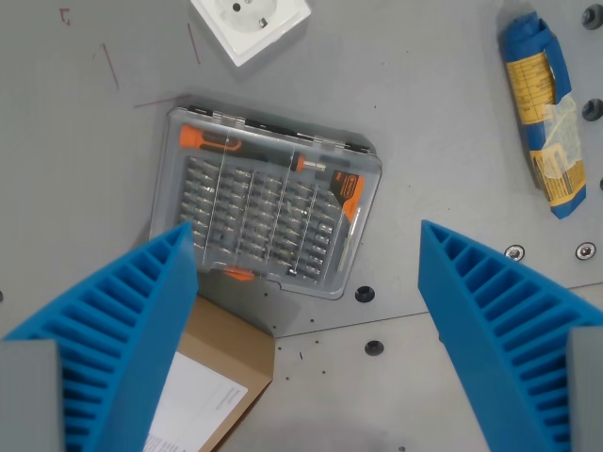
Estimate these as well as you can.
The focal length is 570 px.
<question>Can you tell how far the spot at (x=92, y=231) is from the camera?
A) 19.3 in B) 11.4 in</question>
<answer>A</answer>
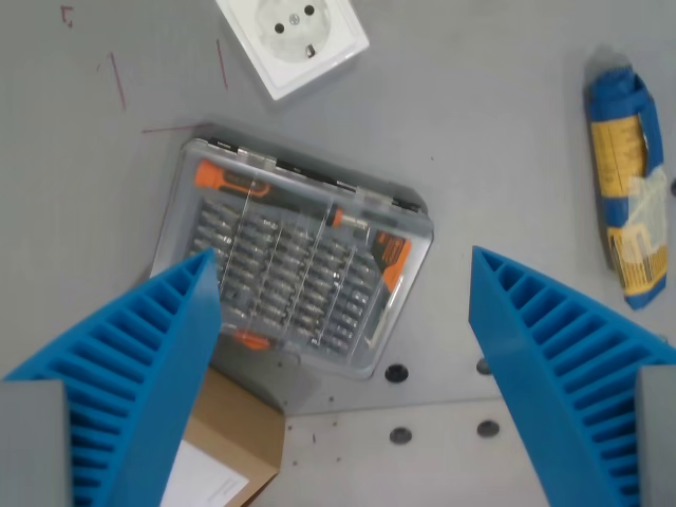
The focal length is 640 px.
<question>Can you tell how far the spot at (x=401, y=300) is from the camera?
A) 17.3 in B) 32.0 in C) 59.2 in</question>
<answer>A</answer>
